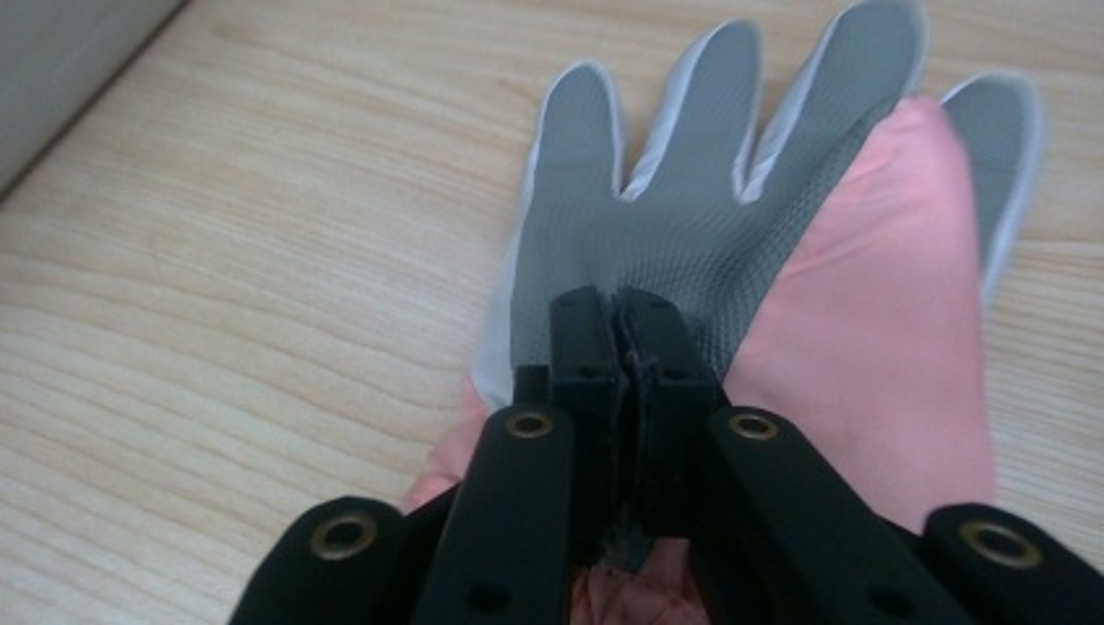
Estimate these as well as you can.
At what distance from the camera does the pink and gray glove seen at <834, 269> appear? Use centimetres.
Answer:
11.7 cm
